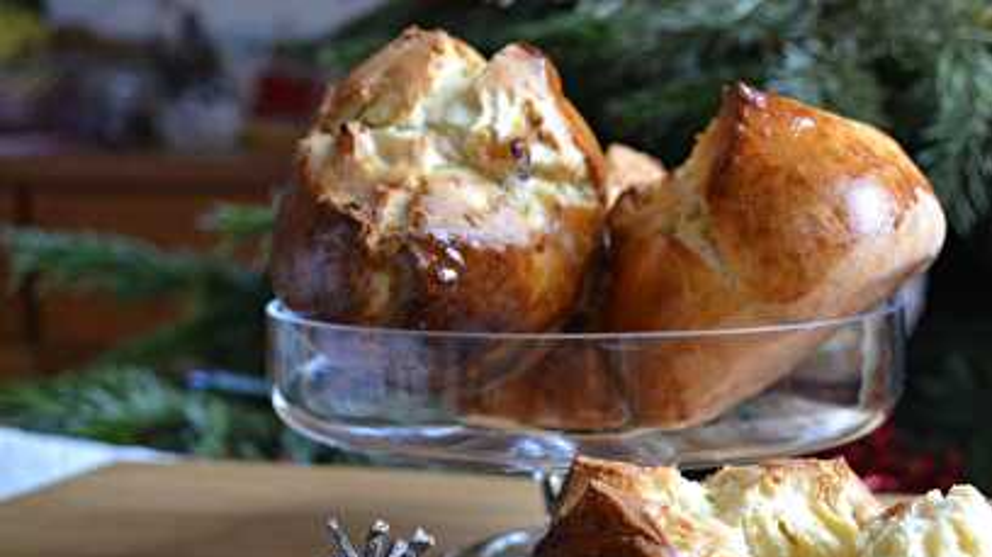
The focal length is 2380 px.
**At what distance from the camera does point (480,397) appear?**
~0.566 m

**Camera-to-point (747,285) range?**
~0.549 m

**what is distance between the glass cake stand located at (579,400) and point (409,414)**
~0.043 m

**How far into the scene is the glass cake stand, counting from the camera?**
~0.562 m

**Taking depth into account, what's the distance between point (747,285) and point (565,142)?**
~0.060 m

